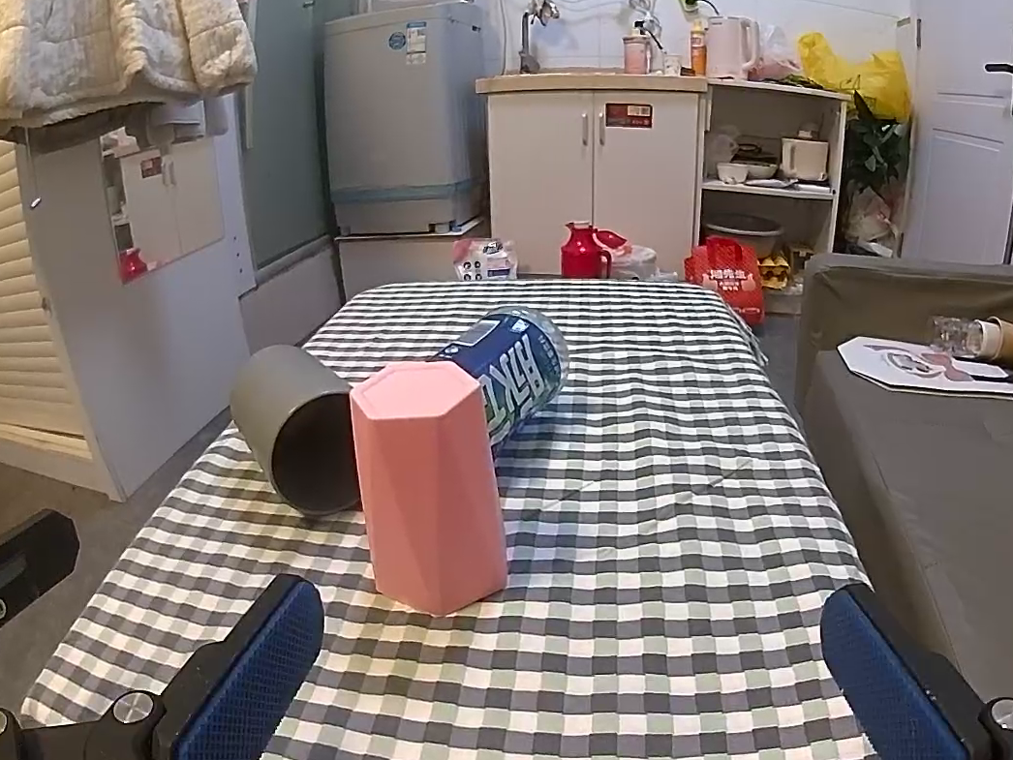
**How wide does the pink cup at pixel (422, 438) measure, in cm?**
My estimate is 5.5 centimeters.

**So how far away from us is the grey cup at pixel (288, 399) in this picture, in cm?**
Its depth is about 27.8 centimeters.

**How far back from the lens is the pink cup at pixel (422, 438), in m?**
It's 0.214 meters away.

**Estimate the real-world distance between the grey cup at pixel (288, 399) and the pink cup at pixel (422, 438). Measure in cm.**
Looks like 11.2 centimeters.

